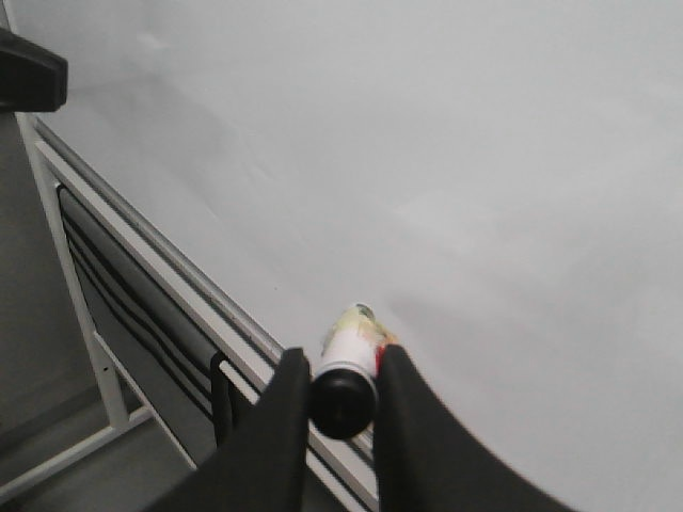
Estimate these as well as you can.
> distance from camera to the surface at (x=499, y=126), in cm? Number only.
19.6
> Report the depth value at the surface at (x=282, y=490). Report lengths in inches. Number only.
2.5
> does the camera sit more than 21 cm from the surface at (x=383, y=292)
Yep
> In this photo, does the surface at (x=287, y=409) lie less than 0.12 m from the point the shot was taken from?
Yep
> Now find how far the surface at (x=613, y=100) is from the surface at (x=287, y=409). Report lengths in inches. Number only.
5.7
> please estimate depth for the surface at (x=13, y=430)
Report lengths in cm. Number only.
112.2
